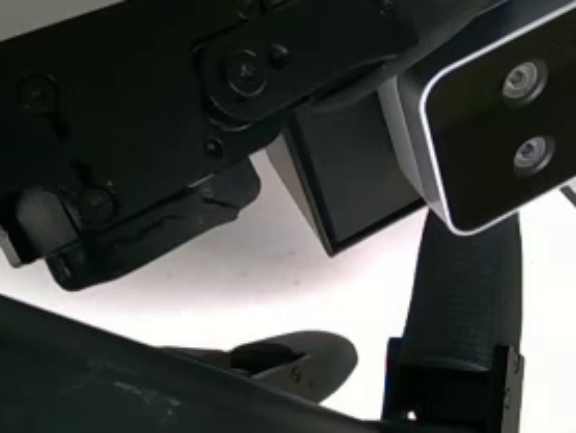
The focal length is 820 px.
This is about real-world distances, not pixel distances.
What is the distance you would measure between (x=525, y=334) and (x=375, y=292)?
0.144 metres

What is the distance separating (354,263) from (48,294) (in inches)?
4.27

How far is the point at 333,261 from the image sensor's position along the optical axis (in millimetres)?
278

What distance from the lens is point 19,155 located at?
0.262ft

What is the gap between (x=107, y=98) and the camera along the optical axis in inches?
3.30

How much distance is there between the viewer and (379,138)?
17.0 centimetres

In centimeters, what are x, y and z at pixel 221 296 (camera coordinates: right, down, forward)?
(-2.1, 2.6, 26.3)

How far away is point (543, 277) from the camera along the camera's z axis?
0.372 m

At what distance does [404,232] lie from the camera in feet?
0.933

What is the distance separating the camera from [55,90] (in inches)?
3.19

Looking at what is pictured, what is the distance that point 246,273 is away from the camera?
10.24 inches

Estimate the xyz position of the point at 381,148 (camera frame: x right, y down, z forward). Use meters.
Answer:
(0.020, -0.014, 0.173)

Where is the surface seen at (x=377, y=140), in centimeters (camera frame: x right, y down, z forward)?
(1.9, -1.6, 17.0)

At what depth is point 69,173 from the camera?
0.083 metres
